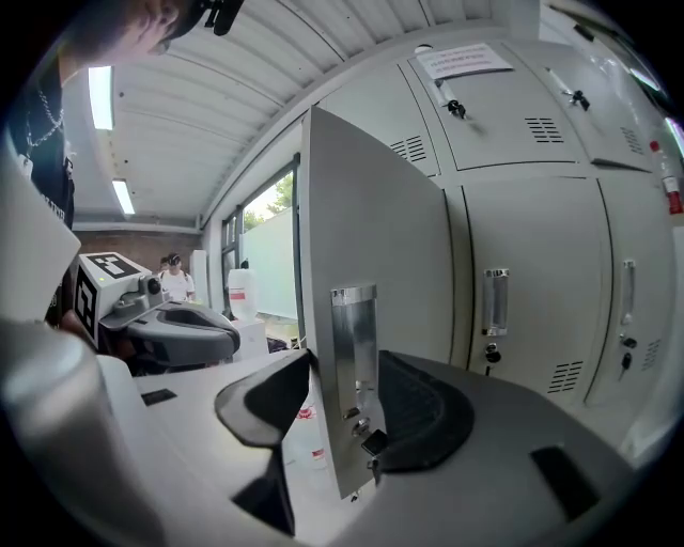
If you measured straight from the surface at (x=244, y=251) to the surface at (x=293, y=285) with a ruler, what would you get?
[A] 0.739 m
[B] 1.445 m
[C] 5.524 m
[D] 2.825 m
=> B
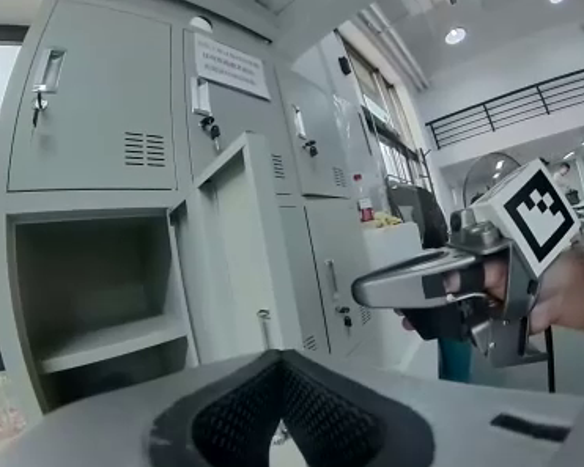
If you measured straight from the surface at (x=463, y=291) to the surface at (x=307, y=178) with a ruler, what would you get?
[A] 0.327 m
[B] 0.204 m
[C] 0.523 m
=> C
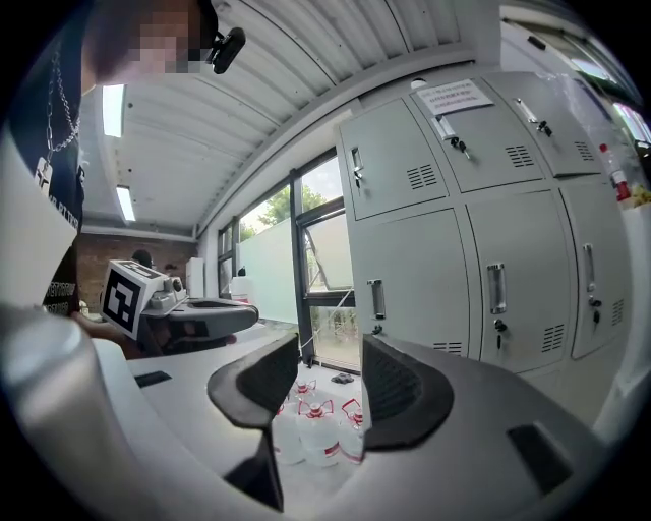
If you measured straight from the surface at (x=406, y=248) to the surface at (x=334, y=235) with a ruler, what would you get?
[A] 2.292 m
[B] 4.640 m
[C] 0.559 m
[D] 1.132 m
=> D
